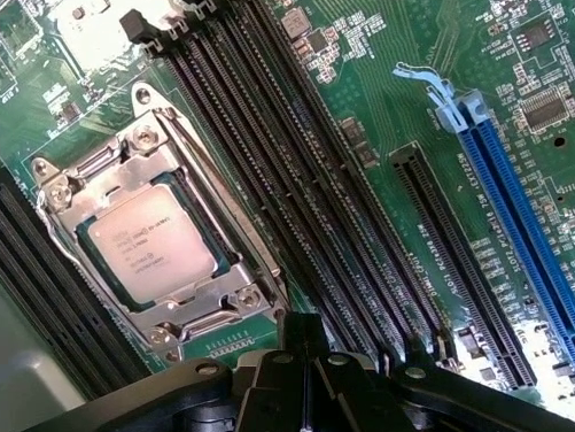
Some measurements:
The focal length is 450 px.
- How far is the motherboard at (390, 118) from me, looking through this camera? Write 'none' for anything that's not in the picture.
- 14.2 cm.
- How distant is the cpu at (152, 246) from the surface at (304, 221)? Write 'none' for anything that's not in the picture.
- 5.9 cm.
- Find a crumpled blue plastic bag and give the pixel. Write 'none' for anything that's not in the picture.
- none
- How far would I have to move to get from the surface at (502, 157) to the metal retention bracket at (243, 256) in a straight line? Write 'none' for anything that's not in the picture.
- 9.1 cm.
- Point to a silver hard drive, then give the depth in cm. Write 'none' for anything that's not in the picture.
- none
